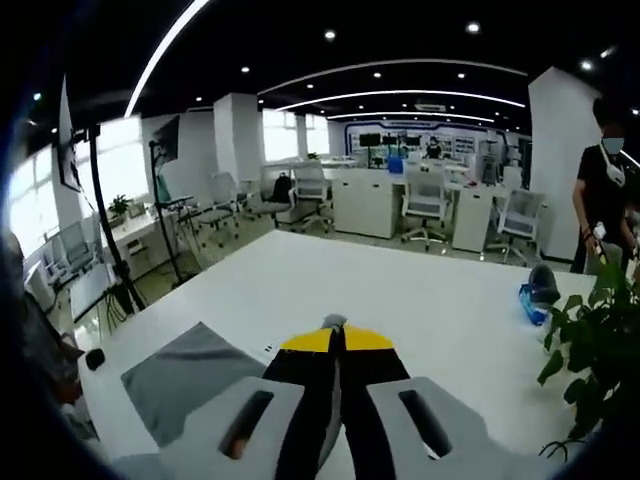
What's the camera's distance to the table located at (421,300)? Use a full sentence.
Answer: The image puts the table located at (421,300) at a depth of 1.8 ft.
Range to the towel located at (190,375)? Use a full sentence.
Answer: The camera sees the towel located at (190,375) at a depth of 1.1 ft.
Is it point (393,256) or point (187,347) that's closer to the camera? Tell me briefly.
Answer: Depth-wise, of point (393,256) and point (187,347), the nearer is point (187,347).
